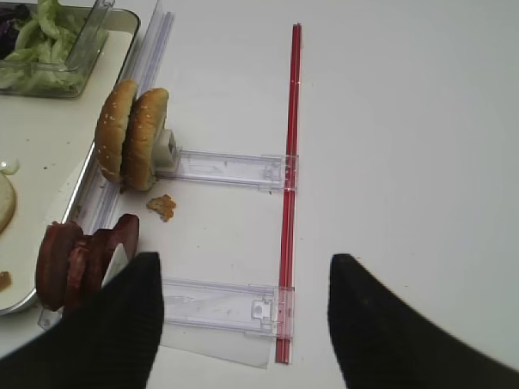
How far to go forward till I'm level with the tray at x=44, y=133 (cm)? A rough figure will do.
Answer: 31 cm
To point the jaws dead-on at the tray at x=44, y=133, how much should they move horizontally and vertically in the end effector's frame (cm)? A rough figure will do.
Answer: 20 cm to the left, then 5 cm down
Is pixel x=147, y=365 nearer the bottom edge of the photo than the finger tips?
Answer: yes
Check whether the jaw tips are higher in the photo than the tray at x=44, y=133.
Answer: no
